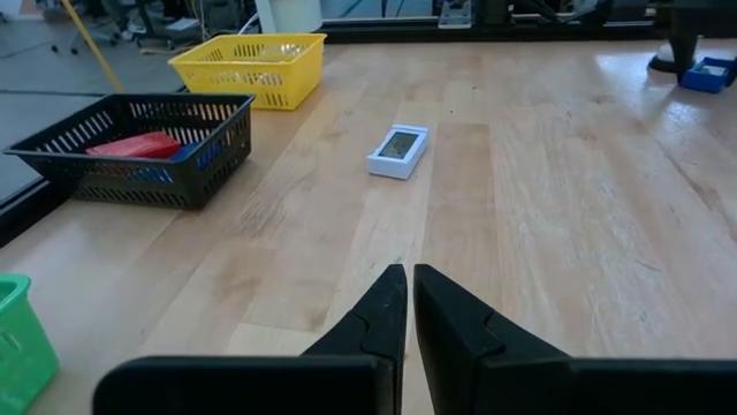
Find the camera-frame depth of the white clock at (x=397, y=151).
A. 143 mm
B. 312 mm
B. 312 mm
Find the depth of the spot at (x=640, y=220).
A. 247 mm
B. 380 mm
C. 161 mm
A. 247 mm
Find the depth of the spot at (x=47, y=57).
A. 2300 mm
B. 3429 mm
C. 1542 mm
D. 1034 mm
B. 3429 mm
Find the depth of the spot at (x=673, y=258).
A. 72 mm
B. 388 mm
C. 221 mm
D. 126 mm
C. 221 mm
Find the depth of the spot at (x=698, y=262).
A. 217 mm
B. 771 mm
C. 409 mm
A. 217 mm
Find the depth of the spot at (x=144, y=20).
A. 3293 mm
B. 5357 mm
A. 3293 mm
